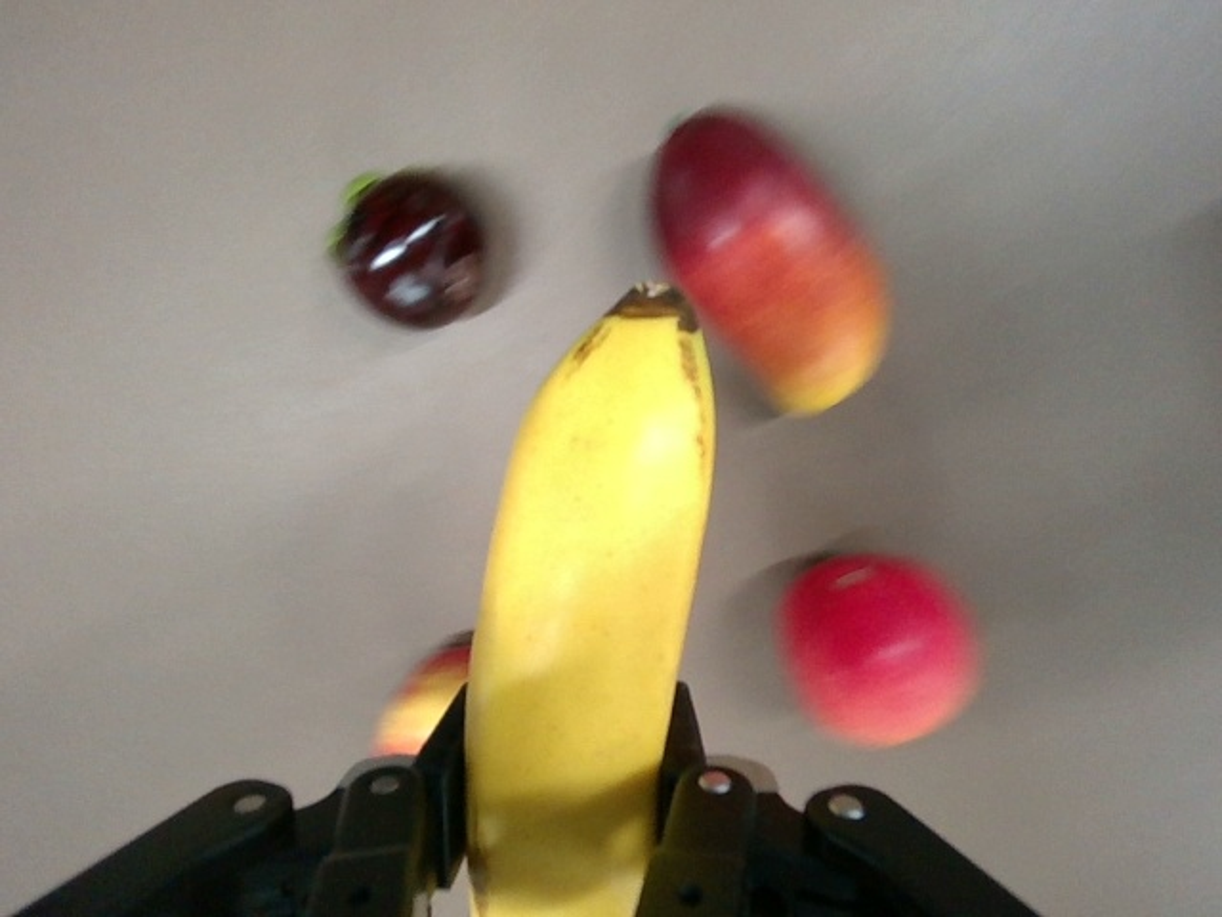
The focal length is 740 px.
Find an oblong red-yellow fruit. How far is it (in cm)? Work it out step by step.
Location: (778, 272)
Edges: (672, 131), (862, 385)
Size in the image = sqrt((862 - 672)**2 + (385 - 131)**2) = 317 px
Actual size ~ 11.8 cm
Depth = focal length * actual size / size in the image = 740 * 11.8 / 317 = 27.5 cm
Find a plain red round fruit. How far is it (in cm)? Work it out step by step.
Location: (881, 650)
Edges: (854, 554), (907, 740)
Size in the image = sqrt((907 - 854)**2 + (740 - 554)**2) = 193 px
Actual size ~ 7.8 cm
Depth = focal length * actual size / size in the image = 740 * 7.8 / 193 = 29.9 cm
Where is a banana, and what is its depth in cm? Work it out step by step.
Location: (608, 478)
Edges: (486, 586), (686, 619)
Size in the image = sqrt((686 - 486)**2 + (619 - 586)**2) = 203 px
Actual size ~ 3.4 cm
Depth = focal length * actual size / size in the image = 740 * 3.4 / 203 = 12.4 cm
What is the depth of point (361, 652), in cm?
37.5
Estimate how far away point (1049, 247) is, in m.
0.305
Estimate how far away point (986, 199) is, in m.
0.302
